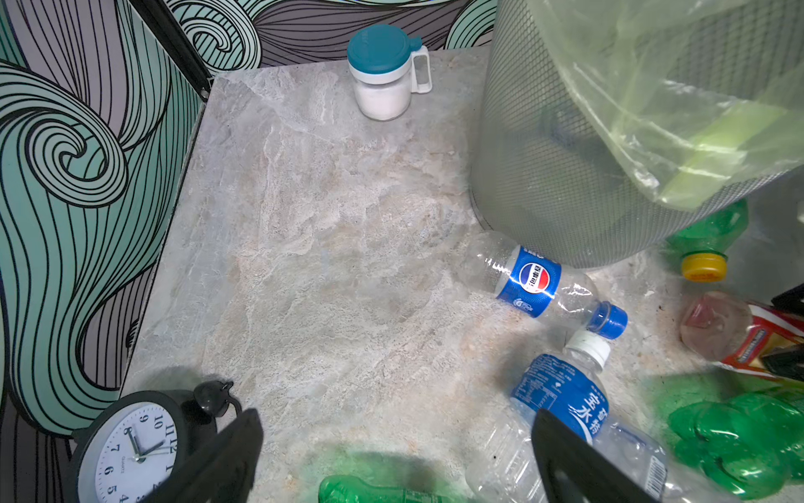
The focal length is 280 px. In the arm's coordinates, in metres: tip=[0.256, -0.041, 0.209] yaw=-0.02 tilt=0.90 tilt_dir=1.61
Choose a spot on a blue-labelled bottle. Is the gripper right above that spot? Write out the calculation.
Blue-labelled bottle: pixel (545, 289)
Where the gripper would land: (409, 407)
Gap right in the image ≈ 0.130 m
Gap up in the image ≈ 0.092 m
Image right, in the arm's axes = (cos(yaw), sin(yaw)) = (cos(-0.02), sin(-0.02)) = (1.000, -0.020)
Image up, in the arm's axes = (-sin(yaw), cos(yaw)) = (0.020, 1.000)
Move = gap right · image right + gap up · image up = 0.130 · (1.000, -0.020) + 0.092 · (0.020, 1.000) = (0.132, 0.089) m
Target = tip + move = (0.256, -0.041) + (0.132, 0.089) = (0.388, 0.048) m
Length of the move = √(0.132² + 0.089²) = 0.159 m
Lined up (within 0.02 m)? 0.159 ≥ 0.02, so no
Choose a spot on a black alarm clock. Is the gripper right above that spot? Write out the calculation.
Black alarm clock: pixel (152, 428)
Where the gripper would land: (409, 407)
Gap right in the image ≈ -0.235 m
Gap up in the image ≈ -0.015 m
Image right, in the arm's axes = (cos(yaw), sin(yaw)) = (cos(-0.02), sin(-0.02)) = (1.000, -0.020)
Image up, in the arm's axes = (-sin(yaw), cos(yaw)) = (0.020, 1.000)
Move = gap right · image right + gap up · image up = -0.235 · (1.000, -0.020) + (-0.015) · (0.020, 1.000) = (-0.235, -0.010) m
Target = tip + move = (0.256, -0.041) + (-0.235, -0.010) = (0.021, -0.051) m
Length of the move = √((-0.235)² + (-0.010)²) = 0.235 m
Lined up (within 0.02 m)? 0.235 ≥ 0.02, so no
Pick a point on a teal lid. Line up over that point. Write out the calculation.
Teal lid: pixel (381, 47)
Where the gripper would land: (409, 407)
Gap right in the image ≈ -0.024 m
Gap up in the image ≈ 0.392 m
Image right, in the arm's axes = (cos(yaw), sin(yaw)) = (cos(-0.02), sin(-0.02)) = (1.000, -0.020)
Image up, in the arm's axes = (-sin(yaw), cos(yaw)) = (0.020, 1.000)
Move = gap right · image right + gap up · image up = -0.024 · (1.000, -0.020) + 0.392 · (0.020, 1.000) = (-0.016, 0.392) m
Target = tip + move = (0.256, -0.041) + (-0.016, 0.392) = (0.240, 0.351) m
Length of the move = √((-0.016)² + 0.392²) = 0.392 m
Lined up before the move (within 0.02 m)? 0.392 ≥ 0.02, so no
